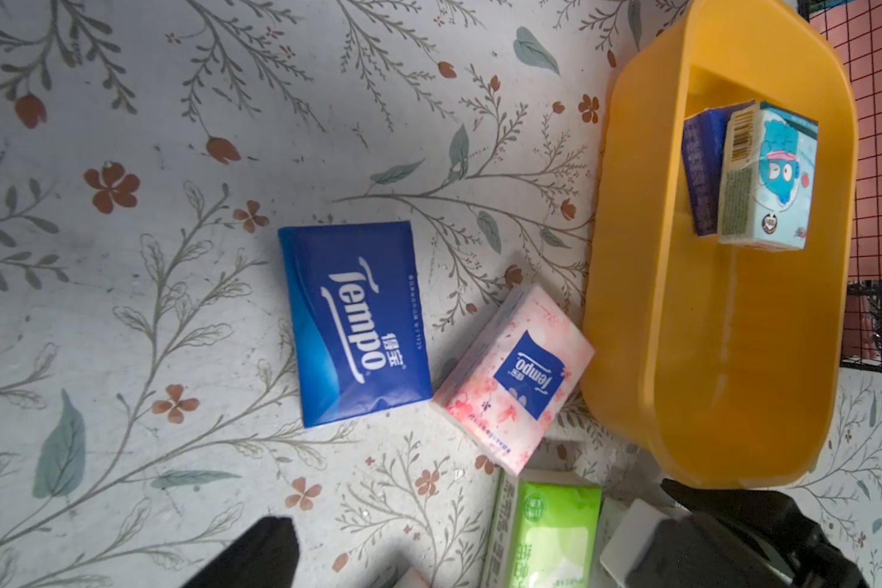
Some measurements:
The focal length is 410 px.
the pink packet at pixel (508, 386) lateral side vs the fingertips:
right
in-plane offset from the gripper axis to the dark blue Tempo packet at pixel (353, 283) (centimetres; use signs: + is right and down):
-5.0, -2.3
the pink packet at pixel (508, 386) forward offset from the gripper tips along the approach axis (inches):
3.6
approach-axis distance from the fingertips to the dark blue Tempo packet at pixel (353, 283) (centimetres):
8.5
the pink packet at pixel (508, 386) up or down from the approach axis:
down
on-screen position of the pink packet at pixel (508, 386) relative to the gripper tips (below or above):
above
